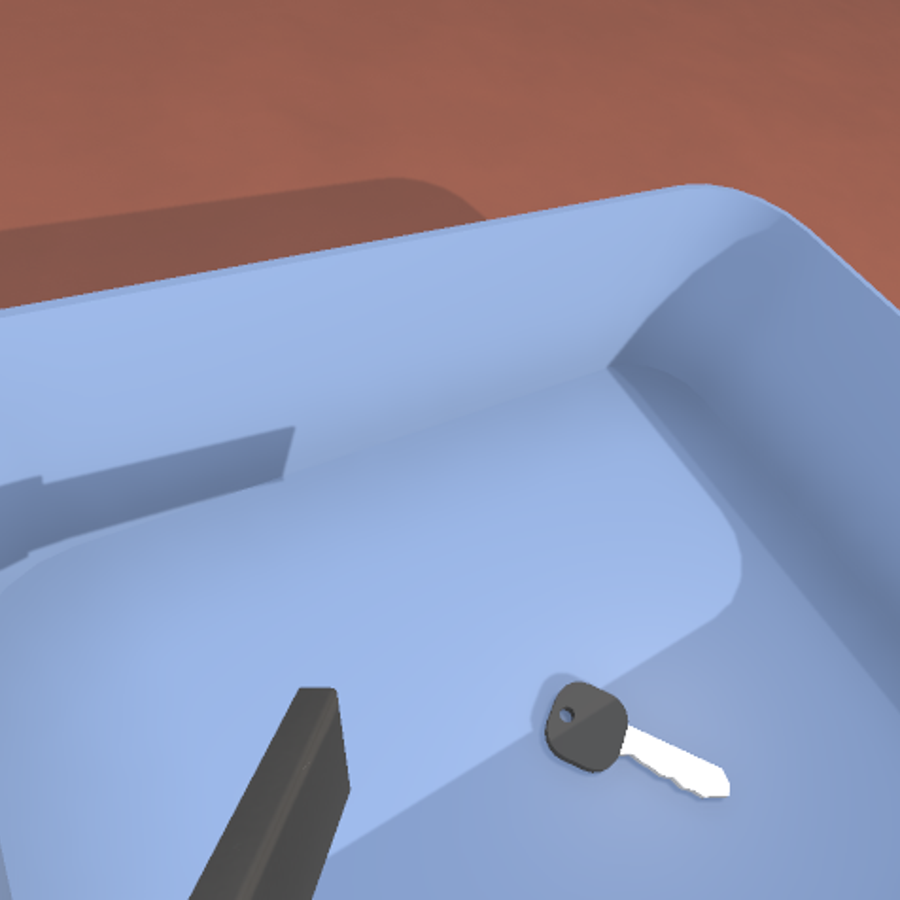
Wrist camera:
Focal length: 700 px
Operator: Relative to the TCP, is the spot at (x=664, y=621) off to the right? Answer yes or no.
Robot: Yes.
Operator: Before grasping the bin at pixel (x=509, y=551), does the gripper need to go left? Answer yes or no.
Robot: Yes.
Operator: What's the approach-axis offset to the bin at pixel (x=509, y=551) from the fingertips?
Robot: Around 11.2 cm.
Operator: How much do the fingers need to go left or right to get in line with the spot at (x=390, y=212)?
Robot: Left: 8.7 cm.
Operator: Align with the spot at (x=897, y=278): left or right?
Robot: Right.
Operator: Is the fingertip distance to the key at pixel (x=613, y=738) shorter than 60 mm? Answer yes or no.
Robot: No.
